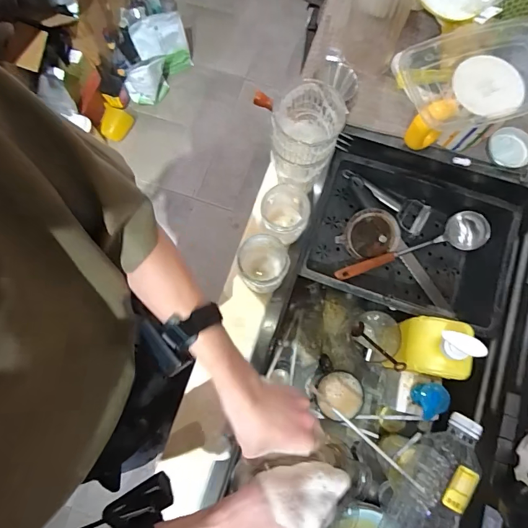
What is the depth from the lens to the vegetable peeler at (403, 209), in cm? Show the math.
Edge pixels: (342, 175), (429, 217)
Actual size across the line of sight ≈ 17.8 cm
Size in pixels = √((429 − 342)² + (217 − 175)²) = 97 px
Focal length ≈ 380 px
Distance = focal length × actual size ÷ size in pixels = 380 × 17.8 ÷ 97 = 69.7 cm
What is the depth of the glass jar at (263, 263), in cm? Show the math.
Edge pixels: (263, 233), (263, 294)
Actual size across the line of sight ≈ 8.7 cm
Size in pixels = 294 − 233 = 61 px
Distance = focal length × actual size ÷ size in pixels = 380 × 8.7 ÷ 61 = 54.2 cm
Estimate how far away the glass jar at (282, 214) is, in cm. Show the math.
Edge pixels: (285, 183), (285, 245)
Actual size across the line of sight ≈ 8.9 cm
Size in pixels = 245 − 183 = 62 px
Distance = focal length × actual size ÷ size in pixels = 380 × 8.9 ÷ 62 = 54.5 cm
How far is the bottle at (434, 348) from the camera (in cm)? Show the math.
Edge pixels: (396, 337), (487, 354)
Actual size across the line of sight ≈ 14.3 cm
Size in pixels = √((487 − 396)² + (354 − 337)²) = 93 px
Distance = focal length × actual size ÷ size in pixels = 380 × 14.3 ÷ 93 = 58.4 cm
